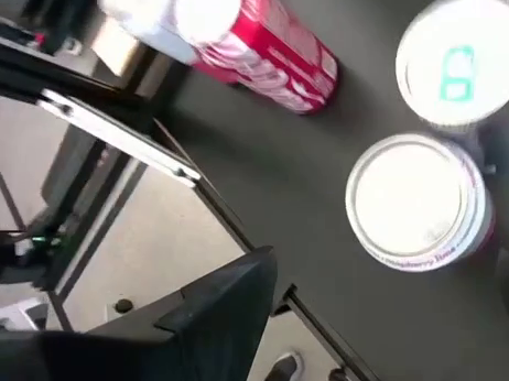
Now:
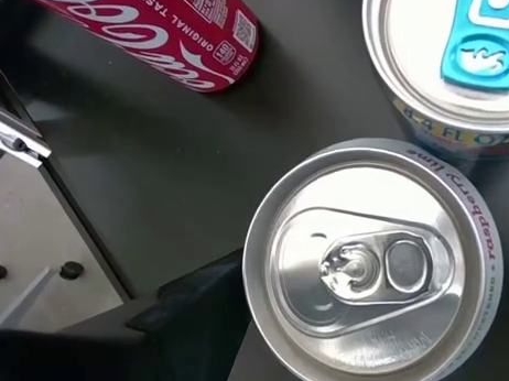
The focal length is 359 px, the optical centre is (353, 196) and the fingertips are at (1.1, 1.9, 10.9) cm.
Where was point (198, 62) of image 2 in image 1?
[303, 91]
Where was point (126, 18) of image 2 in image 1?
[267, 70]
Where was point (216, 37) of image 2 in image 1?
[313, 72]
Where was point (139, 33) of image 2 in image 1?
[272, 78]
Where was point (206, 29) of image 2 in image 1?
[307, 67]
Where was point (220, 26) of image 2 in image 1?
[315, 64]
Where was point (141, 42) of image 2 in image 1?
[273, 84]
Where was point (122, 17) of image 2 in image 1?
[266, 69]
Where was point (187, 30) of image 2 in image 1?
[298, 71]
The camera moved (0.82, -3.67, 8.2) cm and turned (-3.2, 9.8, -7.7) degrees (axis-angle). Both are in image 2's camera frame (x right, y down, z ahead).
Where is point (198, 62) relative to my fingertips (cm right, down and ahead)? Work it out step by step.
In image 1: (303, 91)
Lens distortion: small
With the camera's turn undone = (303, 91) rotated by (3.2, -9.8, 7.7) degrees = (254, 54)
Parallax in x = 254 - 198 = 56 px
Pixels from centre = 254 - 353 = -99 px
Depth = (focal length * move right - pixels from centre * move ahead) / parallax = (359 * 0.82 - (-99) * 8.2) / 56 = (294.38 - (-811.8)) / 56 = 1106.18 / 56 = 19.8 cm
Right of the camera = (x - centre x) * depth / focal length = (198 - 353) * 19.8 / 359 = -8.5 cm
Down from the camera = (y - centre y) * depth / focal length = (62 - 196) * 19.8 / 359 = -7.4 cm
From the fingertips = (right, down, depth) - fingertips = (-8.5, -7.4, 19.8) - (1.1, 1.9, 10.9) = (-9.6, -9.3, 8.9) cm
Between the fingers? no
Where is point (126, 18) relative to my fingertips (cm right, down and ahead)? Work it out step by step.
In image 1: (267, 70)
Lens distortion: small
With the camera's turn undone = (267, 70) rotated by (3.2, -9.8, 7.7) degrees = (217, 24)
Parallax in x = 217 - 126 = 91 px
Pixels from centre = 217 - 353 = -136 px
Depth = (focal length * move right - pixels from centre * move ahead) / parallax = (359 * 0.82 - (-136) * 8.2) / 91 = (294.38 - (-1115.2)) / 91 = 1409.58 / 91 = 15.5 cm
Right of the camera ≈ -9.9 cm
Down from the camera ≈ -7.8 cm
From the fingertips = (right, down, depth) - fingertips = (-9.9, -7.8, 15.5) - (1.1, 1.9, 10.9) = (-11.0, -9.7, 4.6) cm
Between the fingers? no
